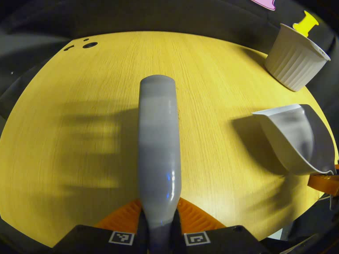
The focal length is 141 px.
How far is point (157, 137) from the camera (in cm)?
11.0
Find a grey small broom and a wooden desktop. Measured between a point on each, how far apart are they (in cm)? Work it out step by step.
Grey small broom: pixel (158, 140), depth: about 11.0 cm
Wooden desktop: pixel (77, 148), depth: about 18.1 cm
Offset across the image: about 12.2 cm
Depth offset = 18.1 - 11.0 = 7.1 cm
Total distance = sqrt(offset across the image^2 + depth offset^2) = sqrt(12.2^2 + 7.1^2) = 14.1 cm
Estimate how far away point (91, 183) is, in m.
0.159
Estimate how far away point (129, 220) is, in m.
0.088
